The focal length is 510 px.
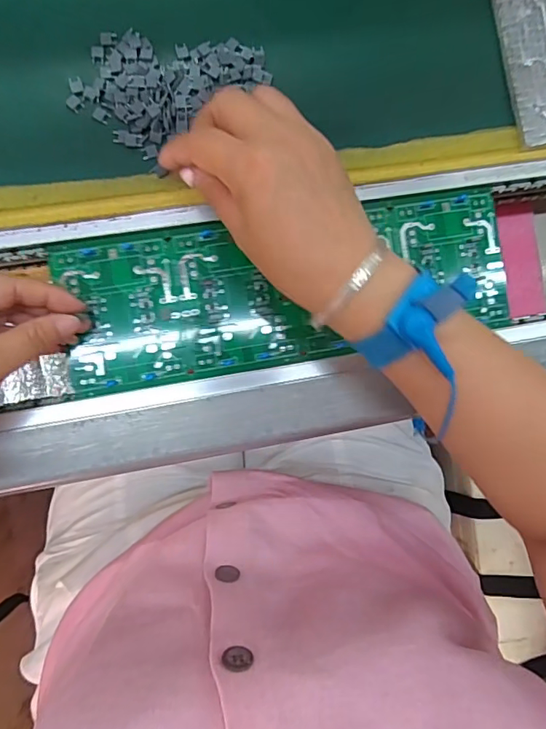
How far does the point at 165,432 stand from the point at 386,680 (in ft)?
0.568

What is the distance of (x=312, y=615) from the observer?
26.5 centimetres

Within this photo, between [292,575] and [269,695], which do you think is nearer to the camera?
[269,695]

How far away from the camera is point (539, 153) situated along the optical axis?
1.085 feet

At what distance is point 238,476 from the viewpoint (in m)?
0.381

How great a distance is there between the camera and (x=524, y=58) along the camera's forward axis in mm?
326

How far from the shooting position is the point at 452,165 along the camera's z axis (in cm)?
33.1

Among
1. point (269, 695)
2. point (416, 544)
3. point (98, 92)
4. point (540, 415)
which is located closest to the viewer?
point (269, 695)

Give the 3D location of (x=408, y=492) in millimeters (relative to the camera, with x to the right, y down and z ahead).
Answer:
(130, 123, 486)

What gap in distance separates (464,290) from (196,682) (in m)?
0.278

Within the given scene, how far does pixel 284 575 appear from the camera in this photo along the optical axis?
12.02 inches

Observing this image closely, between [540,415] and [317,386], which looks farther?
[317,386]

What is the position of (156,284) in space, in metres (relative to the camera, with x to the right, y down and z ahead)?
(-0.073, -0.050, 0.316)

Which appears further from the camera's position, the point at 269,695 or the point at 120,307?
the point at 120,307

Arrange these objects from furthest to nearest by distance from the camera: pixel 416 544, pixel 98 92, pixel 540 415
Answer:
pixel 416 544 > pixel 98 92 > pixel 540 415

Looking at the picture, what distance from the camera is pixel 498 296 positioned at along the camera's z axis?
0.345 meters

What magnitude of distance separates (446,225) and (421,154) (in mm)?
49

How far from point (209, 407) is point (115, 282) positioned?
0.096m

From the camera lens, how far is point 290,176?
0.231m

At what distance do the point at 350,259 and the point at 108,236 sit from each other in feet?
0.518

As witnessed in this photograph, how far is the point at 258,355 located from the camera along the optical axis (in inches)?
12.86

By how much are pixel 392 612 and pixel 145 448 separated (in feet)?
0.544

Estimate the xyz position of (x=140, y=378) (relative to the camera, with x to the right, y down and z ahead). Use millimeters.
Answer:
(-82, 9, 315)
